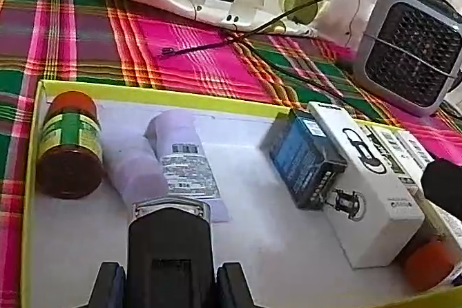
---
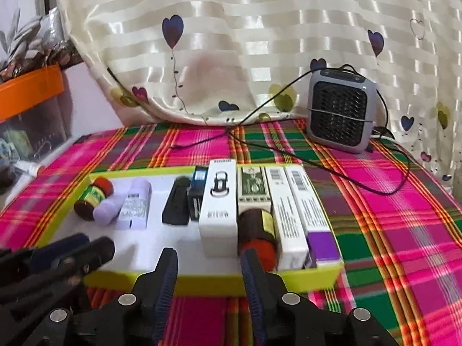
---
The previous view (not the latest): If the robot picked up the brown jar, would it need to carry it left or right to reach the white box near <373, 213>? right
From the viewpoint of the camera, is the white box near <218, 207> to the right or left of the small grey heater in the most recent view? left
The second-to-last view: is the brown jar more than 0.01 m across yes
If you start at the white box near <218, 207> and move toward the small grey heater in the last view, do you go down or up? up
